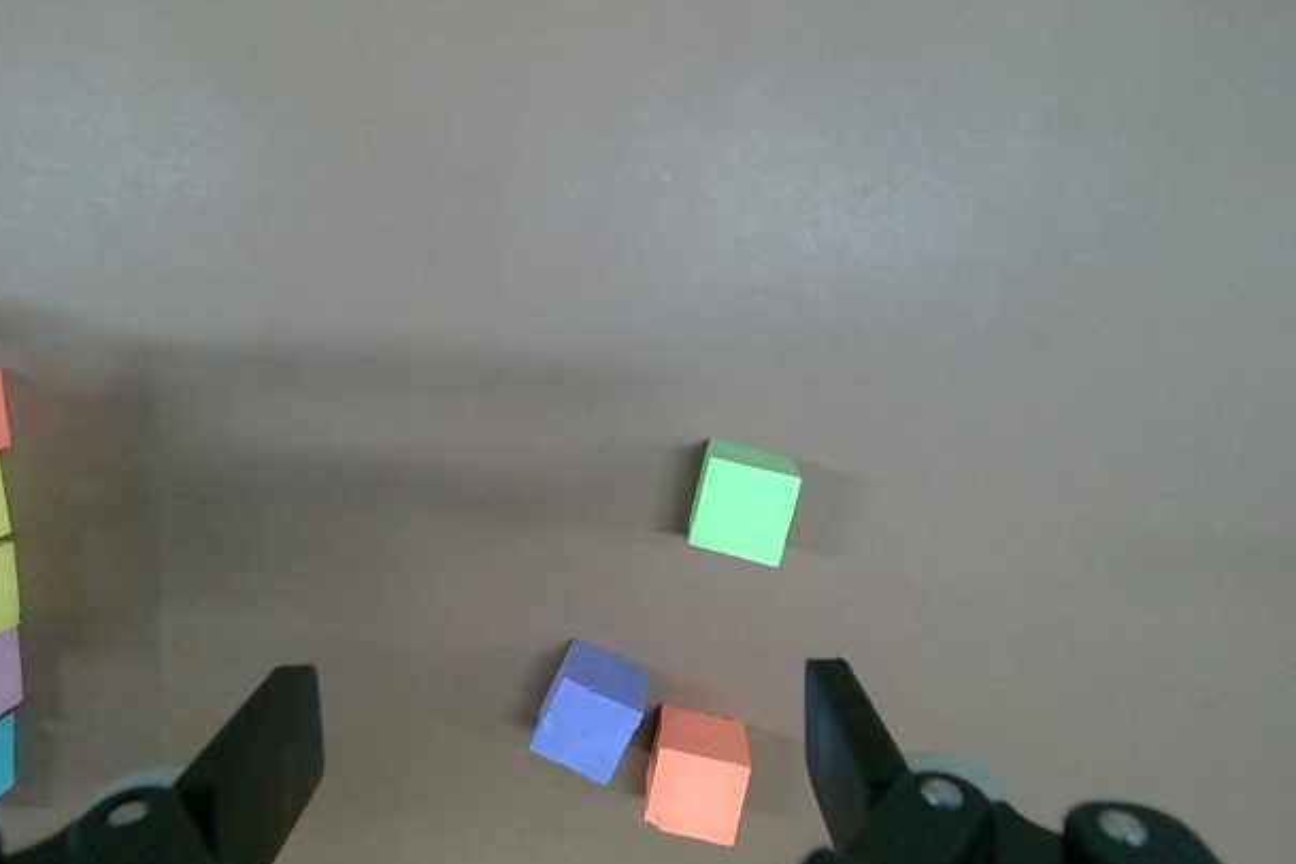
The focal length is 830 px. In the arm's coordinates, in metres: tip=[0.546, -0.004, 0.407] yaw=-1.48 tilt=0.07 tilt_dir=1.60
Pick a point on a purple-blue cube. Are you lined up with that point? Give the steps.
Purple-blue cube: at (594, 703)
Where the gripper would land: (641, 391)
Gap right in the picture ≈ -0.030 m
Gap up in the picture ≈ -0.200 m
Picture right, in the arm's axes = (cos(yaw), sin(yaw)) = (cos(-1.48), sin(-1.48)) = (0.091, -0.996)
Picture up, in the arm's axes = (-sin(yaw), cos(yaw)) = (0.996, 0.091)
Move = gap right · picture right + gap up · picture up = -0.030 · (0.091, -0.996) + (-0.200) · (0.996, 0.091) = (-0.202, 0.012) m
Target = tip + move = (0.546, -0.004) + (-0.202, 0.012) = (0.344, 0.008) m
Length of the move = √((-0.202)² + 0.012²) = 0.202 m
Lined up (within 0.02 m)? 0.202 ≥ 0.02, so no
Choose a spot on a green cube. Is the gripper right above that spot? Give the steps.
Green cube: at (750, 486)
Where the gripper would land: (641, 391)
Gap right in the picture ≈ 0.070 m
Gap up in the picture ≈ -0.053 m
Picture right, in the arm's axes = (cos(yaw), sin(yaw)) = (cos(-1.48), sin(-1.48)) = (0.091, -0.996)
Picture up, in the arm's axes = (-sin(yaw), cos(yaw)) = (0.996, 0.091)
Move = gap right · picture right + gap up · picture up = 0.070 · (0.091, -0.996) + (-0.053) · (0.996, 0.091) = (-0.046, -0.075) m
Target = tip + move = (0.546, -0.004) + (-0.046, -0.075) = (0.500, -0.079) m
Length of the move = √((-0.046)² + (-0.075)²) = 0.088 m
Lined up (within 0.02 m)? 0.088 ≥ 0.02, so no
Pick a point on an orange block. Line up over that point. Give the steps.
Orange block: at (703, 767)
Where the gripper would land: (641, 391)
Gap right in the picture ≈ 0.042 m
Gap up in the picture ≈ -0.246 m
Picture right, in the arm's axes = (cos(yaw), sin(yaw)) = (cos(-1.48), sin(-1.48)) = (0.091, -0.996)
Picture up, in the arm's axes = (-sin(yaw), cos(yaw)) = (0.996, 0.091)
Move = gap right · picture right + gap up · picture up = 0.042 · (0.091, -0.996) + (-0.246) · (0.996, 0.091) = (-0.241, -0.064) m
Target = tip + move = (0.546, -0.004) + (-0.241, -0.064) = (0.305, -0.068) m
Length of the move = √((-0.241)² + (-0.064)²) = 0.249 m
Lined up before the move (within 0.02 m)? 0.249 ≥ 0.02, so no
